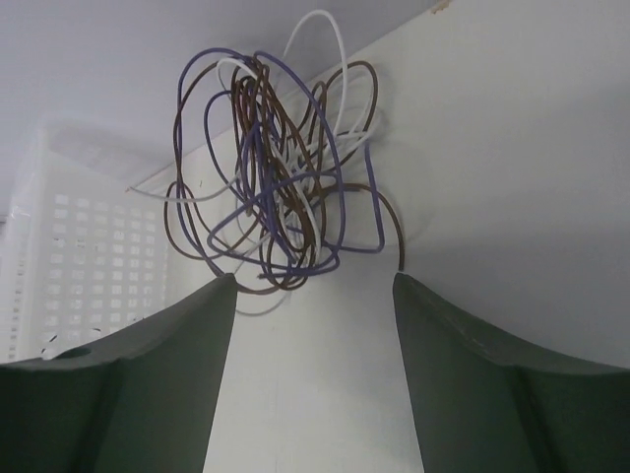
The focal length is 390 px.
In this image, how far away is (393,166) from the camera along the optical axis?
190mm

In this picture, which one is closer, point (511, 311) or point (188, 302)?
point (188, 302)

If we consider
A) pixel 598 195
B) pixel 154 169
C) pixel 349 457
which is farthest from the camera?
pixel 154 169

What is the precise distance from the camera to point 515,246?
0.468 ft

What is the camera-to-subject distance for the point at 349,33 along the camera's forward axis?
0.671 ft

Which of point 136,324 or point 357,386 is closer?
point 136,324

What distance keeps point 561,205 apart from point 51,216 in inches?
11.58

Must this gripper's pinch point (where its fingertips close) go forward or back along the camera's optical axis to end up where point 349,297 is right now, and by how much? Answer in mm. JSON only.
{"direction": "forward", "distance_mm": 47}

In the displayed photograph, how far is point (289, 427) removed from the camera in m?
0.21

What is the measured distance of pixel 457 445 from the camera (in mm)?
84

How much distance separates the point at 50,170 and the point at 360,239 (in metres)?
0.22

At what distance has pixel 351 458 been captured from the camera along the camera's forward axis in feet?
0.59

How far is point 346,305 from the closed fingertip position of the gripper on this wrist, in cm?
5.4

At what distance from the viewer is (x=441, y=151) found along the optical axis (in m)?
0.17

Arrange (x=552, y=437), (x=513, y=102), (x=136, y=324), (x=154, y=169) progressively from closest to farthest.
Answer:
(x=552, y=437) → (x=136, y=324) → (x=513, y=102) → (x=154, y=169)

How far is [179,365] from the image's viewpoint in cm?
9.1

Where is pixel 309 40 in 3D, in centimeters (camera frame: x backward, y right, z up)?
(-20.9, -0.5, 10.6)

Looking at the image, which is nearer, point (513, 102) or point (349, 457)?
point (513, 102)

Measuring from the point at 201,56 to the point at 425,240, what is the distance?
157 millimetres

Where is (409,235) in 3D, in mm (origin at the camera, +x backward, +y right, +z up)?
(-176, 41, 1)

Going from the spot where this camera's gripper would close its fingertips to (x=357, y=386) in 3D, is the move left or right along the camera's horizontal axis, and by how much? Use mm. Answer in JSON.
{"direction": "right", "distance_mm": 20}

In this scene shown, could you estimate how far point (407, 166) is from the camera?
0.18 metres

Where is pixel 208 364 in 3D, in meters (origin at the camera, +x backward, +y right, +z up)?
(-0.113, -0.033, -0.038)

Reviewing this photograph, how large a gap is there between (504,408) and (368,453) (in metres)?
0.13

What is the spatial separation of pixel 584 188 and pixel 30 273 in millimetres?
300

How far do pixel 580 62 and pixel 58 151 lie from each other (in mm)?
314

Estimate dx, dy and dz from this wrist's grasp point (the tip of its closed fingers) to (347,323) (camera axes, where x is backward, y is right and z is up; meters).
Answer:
(-0.046, 0.016, -0.027)
